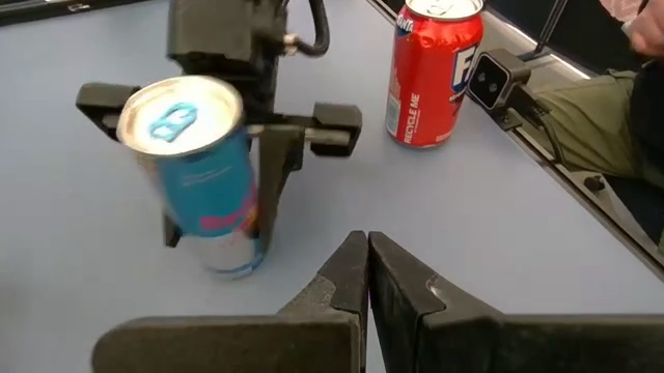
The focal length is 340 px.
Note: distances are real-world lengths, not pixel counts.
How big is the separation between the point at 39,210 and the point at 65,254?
2.36 inches

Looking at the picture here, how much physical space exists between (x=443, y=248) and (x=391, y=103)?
0.437ft

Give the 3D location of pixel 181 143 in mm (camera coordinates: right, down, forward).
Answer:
(-68, -20, 147)

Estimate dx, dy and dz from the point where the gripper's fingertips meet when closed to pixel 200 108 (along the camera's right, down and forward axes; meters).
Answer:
(-0.074, -0.058, 0.049)

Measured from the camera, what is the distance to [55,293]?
0.237 m

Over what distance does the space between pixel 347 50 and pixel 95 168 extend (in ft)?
1.017

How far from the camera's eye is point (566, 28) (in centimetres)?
173.4

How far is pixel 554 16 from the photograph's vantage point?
1.761 metres

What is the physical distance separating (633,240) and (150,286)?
35.9 cm

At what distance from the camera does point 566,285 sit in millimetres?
229

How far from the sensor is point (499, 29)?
2.066 meters

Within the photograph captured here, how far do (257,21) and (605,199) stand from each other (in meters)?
0.300

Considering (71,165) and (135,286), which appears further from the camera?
(71,165)

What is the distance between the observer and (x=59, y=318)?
226 mm

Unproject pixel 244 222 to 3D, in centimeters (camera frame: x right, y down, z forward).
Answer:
(-5.4, 1.9, 19.9)

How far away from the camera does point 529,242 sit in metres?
0.252

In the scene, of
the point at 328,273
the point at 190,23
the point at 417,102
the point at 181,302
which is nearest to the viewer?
the point at 328,273

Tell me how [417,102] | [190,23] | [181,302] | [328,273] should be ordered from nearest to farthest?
1. [328,273]
2. [190,23]
3. [181,302]
4. [417,102]

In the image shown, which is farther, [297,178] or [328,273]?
[297,178]

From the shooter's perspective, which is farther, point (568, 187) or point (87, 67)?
point (87, 67)

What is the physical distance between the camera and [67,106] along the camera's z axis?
0.370 metres

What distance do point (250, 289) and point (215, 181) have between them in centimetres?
10.4

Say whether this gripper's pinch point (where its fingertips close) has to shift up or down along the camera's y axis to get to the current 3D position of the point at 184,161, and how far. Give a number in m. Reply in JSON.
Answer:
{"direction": "up", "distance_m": 0.032}

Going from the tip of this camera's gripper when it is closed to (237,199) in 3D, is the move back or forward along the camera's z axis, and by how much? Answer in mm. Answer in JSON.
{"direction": "forward", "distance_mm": 72}

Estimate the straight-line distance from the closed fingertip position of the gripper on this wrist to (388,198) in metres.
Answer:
0.177

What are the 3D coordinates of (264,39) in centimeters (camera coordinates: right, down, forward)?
(-4.0, -8.4, 18.8)

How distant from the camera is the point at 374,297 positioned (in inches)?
3.57
